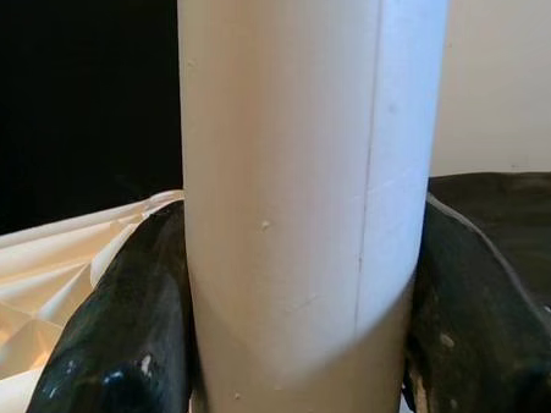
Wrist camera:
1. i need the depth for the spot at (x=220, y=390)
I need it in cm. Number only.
7
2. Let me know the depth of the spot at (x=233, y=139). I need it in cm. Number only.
6
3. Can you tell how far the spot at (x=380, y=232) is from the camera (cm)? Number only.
6
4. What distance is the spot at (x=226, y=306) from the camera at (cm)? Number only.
7
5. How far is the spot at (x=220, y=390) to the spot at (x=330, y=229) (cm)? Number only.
3
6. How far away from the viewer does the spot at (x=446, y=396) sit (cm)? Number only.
6
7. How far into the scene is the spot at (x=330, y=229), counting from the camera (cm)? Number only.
6
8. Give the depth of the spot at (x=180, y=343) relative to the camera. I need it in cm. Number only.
7
